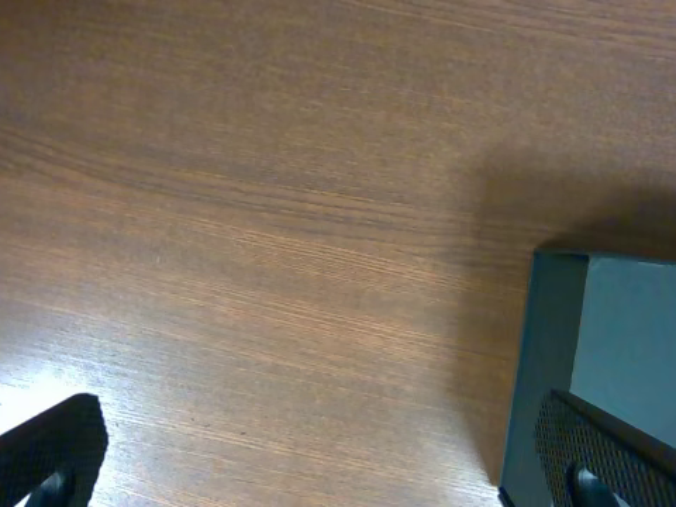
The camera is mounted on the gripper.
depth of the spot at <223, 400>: 35.3 cm.
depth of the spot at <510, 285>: 34.0 cm.
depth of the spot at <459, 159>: 34.0 cm.
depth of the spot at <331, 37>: 34.1 cm.
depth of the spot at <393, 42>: 34.0 cm.
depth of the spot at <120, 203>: 35.1 cm.
